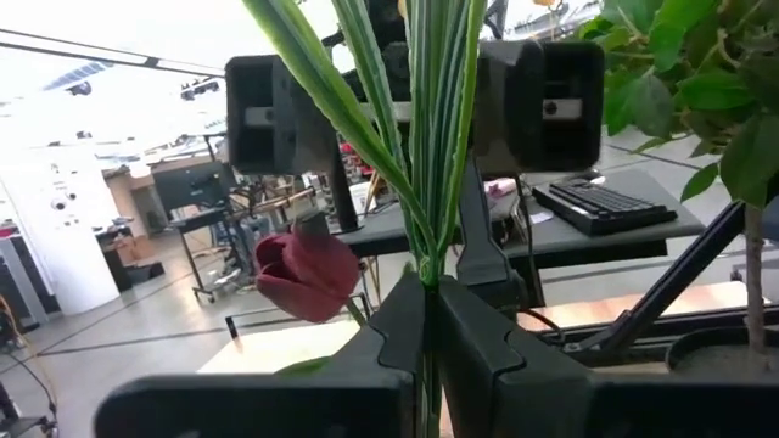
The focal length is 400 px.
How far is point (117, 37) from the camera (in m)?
2.76
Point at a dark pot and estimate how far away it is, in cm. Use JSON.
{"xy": [710, 352], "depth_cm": 35.4}
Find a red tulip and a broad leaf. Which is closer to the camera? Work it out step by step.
Red tulip: at (309, 263), depth ≈ 16.1 cm
Broad leaf: at (712, 90), depth ≈ 23.8 cm
Compare the depths: 16.1 < 23.8
Closer: red tulip
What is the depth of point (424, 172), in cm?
10.1
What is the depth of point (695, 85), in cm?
24.3
